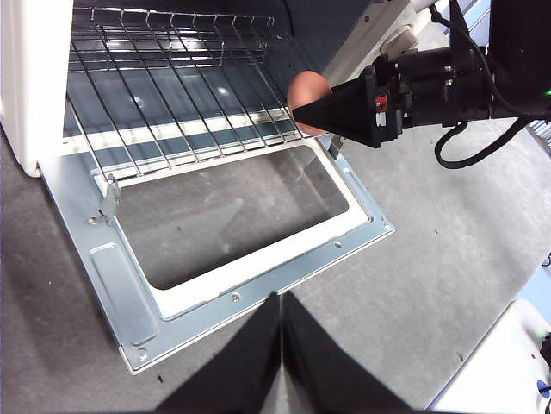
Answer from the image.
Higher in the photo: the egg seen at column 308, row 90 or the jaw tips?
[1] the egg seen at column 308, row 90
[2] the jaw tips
[1]
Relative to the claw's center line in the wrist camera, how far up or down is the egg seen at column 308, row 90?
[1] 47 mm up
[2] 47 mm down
[1]
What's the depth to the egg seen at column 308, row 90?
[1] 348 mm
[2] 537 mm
[1]
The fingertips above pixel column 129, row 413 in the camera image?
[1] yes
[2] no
[1]
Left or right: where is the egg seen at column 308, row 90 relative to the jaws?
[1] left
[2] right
[2]
